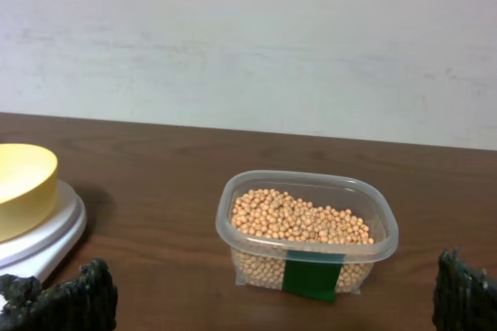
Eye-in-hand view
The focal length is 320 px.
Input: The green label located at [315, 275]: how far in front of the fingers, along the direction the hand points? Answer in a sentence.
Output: The fingertips would come level with the green label located at [315, 275] after a forward move of 14.2 centimetres.
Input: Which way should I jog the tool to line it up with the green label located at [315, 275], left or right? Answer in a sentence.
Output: In this image, the green label located at [315, 275] sits on the gripper's right.
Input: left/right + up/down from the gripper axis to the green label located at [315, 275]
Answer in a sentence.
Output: In the end effector's frame, pointing the fingers straight at the green label located at [315, 275] calls for a shift of 3.9 centimetres right and 11.8 centimetres down.
